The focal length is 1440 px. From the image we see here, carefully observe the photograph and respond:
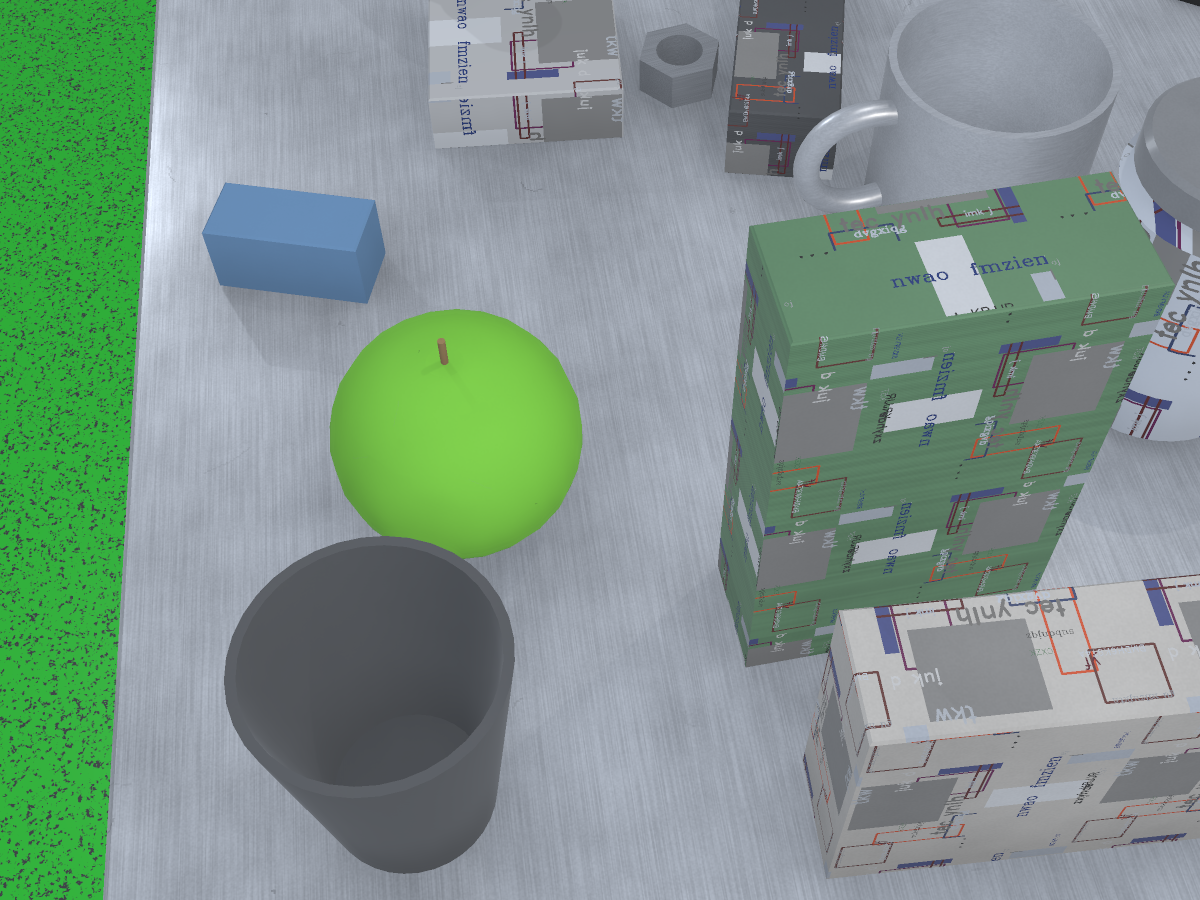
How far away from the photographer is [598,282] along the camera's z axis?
1.875 ft

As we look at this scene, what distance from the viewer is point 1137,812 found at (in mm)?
411

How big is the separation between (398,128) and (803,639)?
0.985ft

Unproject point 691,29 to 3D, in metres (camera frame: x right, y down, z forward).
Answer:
(0.040, -0.185, 0.634)

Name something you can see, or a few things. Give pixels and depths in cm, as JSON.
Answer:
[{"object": "nut", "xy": [678, 65], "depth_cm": 64.6}, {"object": "box", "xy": [523, 71], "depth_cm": 60.4}]

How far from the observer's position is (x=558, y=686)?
470mm

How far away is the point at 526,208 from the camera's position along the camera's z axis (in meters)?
0.596

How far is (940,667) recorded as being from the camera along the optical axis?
36.3cm

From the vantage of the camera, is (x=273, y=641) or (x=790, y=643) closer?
(x=273, y=641)

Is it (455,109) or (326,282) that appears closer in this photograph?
(326,282)

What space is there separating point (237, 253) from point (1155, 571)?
35.6 cm

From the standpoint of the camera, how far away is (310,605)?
0.405 m

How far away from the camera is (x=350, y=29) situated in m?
0.665

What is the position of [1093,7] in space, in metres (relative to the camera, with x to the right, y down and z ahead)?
(0.228, -0.204, 0.664)

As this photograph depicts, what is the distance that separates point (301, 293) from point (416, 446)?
15.3 centimetres

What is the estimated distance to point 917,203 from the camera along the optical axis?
0.362 m

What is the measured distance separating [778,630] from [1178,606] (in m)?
0.126

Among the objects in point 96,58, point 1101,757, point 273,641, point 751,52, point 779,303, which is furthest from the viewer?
point 96,58
